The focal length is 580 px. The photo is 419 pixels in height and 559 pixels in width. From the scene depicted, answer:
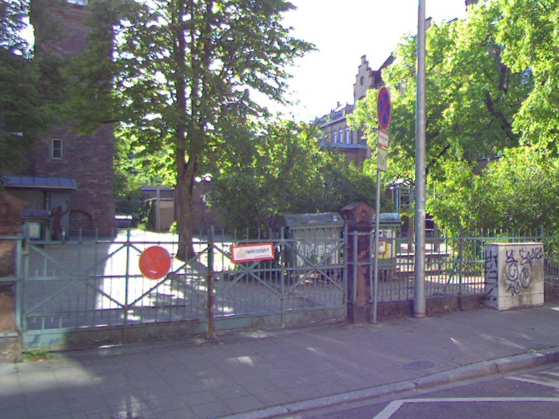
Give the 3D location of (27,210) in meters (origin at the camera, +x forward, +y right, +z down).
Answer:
(24.17, -9.70, 0.03)

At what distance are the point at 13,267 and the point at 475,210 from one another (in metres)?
10.0

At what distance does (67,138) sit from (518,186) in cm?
2784

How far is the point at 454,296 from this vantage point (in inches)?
362

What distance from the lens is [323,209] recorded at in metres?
12.6

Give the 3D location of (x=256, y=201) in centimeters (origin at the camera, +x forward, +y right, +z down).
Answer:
(1431, -50, -19)

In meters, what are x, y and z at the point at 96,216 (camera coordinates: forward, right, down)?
(35.23, -10.39, 0.38)

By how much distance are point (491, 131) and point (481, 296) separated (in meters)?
29.8

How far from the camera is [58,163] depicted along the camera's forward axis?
34687 mm

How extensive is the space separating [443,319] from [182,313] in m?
3.81

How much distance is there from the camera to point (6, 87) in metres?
20.8

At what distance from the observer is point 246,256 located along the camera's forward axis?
766 cm

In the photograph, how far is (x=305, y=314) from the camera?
806 cm

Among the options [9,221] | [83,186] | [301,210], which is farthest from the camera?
[83,186]

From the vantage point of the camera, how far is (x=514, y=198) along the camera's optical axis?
42.9 ft

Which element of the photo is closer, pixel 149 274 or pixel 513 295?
pixel 149 274

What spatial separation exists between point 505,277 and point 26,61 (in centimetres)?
1772

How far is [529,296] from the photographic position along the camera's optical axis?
372 inches

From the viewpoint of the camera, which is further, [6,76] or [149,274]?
[6,76]

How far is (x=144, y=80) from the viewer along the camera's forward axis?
1811cm

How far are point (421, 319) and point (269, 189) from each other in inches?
316

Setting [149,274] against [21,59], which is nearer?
[149,274]

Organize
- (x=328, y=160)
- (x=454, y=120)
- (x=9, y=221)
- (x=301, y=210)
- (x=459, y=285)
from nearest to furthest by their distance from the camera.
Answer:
(x=9, y=221), (x=459, y=285), (x=301, y=210), (x=328, y=160), (x=454, y=120)
